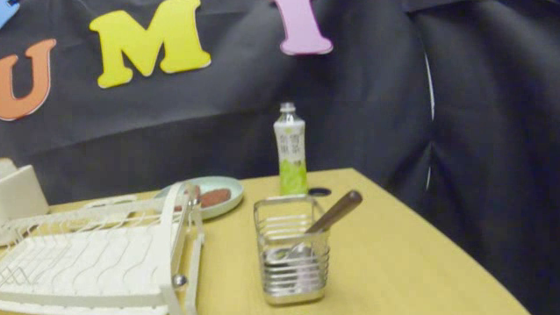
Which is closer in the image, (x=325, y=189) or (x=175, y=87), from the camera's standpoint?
(x=325, y=189)

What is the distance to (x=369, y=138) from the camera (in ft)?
2.80

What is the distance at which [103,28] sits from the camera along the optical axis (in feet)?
2.10

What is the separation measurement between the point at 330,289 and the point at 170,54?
2.482 ft

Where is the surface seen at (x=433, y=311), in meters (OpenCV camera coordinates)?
(0.166, 0.163, 0.213)

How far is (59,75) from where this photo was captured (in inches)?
24.62

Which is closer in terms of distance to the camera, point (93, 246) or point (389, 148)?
point (93, 246)

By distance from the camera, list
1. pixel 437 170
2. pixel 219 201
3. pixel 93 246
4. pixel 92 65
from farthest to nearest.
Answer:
pixel 437 170, pixel 92 65, pixel 219 201, pixel 93 246

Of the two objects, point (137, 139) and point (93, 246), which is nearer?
point (93, 246)

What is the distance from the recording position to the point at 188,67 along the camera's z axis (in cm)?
72.8

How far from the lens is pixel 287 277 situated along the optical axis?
9.65 inches

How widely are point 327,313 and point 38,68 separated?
1.00m

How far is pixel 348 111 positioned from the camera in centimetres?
83.0

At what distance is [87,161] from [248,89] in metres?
0.53

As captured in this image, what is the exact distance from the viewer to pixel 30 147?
24.87 inches

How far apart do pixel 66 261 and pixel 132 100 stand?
0.55 meters

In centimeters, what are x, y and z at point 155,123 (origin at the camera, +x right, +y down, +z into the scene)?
(-33.6, -12.2, 73.1)

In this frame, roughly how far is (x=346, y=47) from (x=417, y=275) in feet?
2.47

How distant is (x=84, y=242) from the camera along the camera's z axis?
0.37m

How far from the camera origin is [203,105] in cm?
75.2

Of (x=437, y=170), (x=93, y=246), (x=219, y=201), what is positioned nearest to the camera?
(x=93, y=246)

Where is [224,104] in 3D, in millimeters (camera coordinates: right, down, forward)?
(-147, -171, 763)

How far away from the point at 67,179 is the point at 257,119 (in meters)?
0.61
